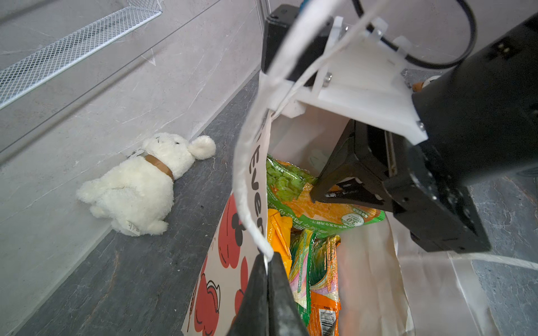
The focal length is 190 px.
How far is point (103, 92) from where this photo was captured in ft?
1.28

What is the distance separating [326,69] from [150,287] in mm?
448

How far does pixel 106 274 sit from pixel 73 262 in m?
0.10

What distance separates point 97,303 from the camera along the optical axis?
35.5 centimetres

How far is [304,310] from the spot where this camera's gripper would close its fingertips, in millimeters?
146

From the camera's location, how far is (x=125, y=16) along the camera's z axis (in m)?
0.34

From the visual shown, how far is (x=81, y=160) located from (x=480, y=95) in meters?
0.57

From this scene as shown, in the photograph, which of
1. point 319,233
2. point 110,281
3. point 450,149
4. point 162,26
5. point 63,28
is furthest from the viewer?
point 162,26

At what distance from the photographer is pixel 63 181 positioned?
0.38 metres

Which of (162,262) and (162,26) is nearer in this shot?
(162,262)

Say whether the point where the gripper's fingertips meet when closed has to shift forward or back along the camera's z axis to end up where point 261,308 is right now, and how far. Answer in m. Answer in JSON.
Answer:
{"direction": "back", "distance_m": 0.032}

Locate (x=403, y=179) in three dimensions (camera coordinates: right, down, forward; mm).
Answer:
(59, 9, 83)

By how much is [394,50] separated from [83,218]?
0.60 metres

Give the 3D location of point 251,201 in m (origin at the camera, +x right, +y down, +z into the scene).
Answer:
(-0.010, 0.021, 0.103)

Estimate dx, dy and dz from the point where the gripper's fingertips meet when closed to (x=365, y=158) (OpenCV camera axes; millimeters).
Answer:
(57, -51, 16)

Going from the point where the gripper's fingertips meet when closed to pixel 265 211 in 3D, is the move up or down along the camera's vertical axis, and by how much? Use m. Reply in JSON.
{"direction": "up", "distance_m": 0.025}

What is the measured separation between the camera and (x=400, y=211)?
10.2cm

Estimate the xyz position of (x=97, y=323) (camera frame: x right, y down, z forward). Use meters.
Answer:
(-0.305, 0.275, 0.336)

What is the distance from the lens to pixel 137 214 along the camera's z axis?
35.7 centimetres

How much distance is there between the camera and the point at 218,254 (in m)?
0.15

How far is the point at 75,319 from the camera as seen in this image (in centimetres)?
34.7

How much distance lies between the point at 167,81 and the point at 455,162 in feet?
1.85

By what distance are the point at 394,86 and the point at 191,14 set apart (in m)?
0.57

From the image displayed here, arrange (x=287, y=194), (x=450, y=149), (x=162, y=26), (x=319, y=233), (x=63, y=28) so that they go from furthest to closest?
(x=162, y=26), (x=63, y=28), (x=319, y=233), (x=287, y=194), (x=450, y=149)

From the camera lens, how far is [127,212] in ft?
1.14

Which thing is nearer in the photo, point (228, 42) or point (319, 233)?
point (319, 233)
